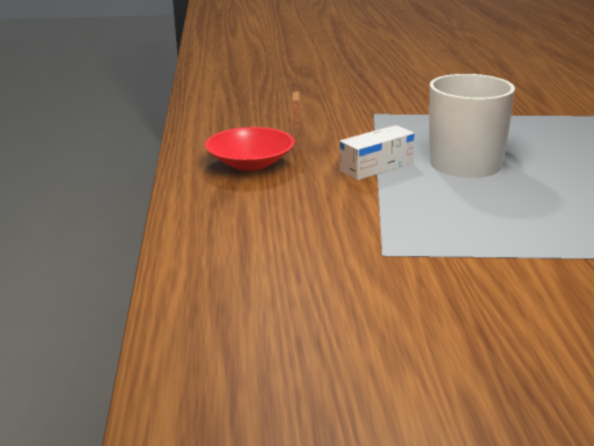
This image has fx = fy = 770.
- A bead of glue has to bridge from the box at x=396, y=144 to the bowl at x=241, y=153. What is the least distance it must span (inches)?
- Around 2 inches.
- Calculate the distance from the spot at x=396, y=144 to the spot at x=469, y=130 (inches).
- Around 4 inches.
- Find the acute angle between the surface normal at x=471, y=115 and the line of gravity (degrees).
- Around 89 deg.
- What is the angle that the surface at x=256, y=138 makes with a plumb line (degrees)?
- Around 48 deg.
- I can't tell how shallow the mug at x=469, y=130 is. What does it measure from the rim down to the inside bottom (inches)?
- Around 4 inches.
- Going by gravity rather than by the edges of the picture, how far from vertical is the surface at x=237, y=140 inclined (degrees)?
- Around 48 deg.
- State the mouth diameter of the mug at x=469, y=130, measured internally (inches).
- Around 4 inches.
